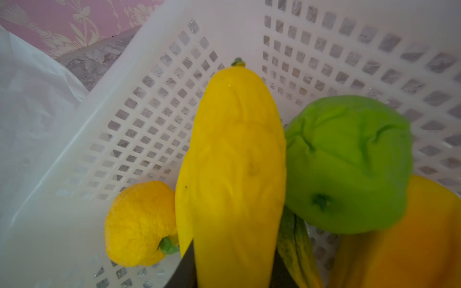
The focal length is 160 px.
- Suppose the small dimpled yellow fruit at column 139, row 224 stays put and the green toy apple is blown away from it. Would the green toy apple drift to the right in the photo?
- yes
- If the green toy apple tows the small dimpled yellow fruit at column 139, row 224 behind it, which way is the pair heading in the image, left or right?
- right
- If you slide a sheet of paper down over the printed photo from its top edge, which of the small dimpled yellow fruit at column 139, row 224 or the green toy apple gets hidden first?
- the green toy apple
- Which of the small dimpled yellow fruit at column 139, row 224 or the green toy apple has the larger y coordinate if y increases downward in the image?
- the small dimpled yellow fruit
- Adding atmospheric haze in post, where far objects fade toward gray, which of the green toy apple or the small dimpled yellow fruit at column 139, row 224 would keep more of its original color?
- the green toy apple
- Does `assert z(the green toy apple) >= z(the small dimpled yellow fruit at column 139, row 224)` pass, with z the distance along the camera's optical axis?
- no
